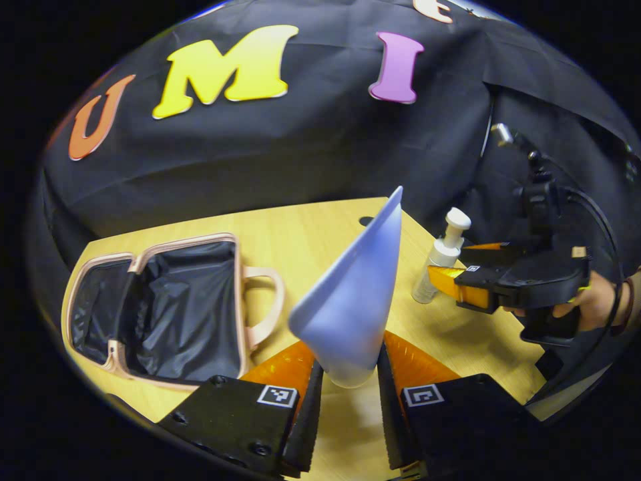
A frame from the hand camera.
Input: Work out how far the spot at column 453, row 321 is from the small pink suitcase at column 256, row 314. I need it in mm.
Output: 338 mm
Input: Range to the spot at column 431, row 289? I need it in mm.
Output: 299 mm
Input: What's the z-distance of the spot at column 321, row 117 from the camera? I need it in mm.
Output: 435 mm
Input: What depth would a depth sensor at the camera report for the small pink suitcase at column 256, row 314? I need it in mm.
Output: 315 mm
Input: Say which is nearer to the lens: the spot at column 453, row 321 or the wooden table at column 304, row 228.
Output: the spot at column 453, row 321
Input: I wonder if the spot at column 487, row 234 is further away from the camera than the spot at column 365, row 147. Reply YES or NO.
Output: YES
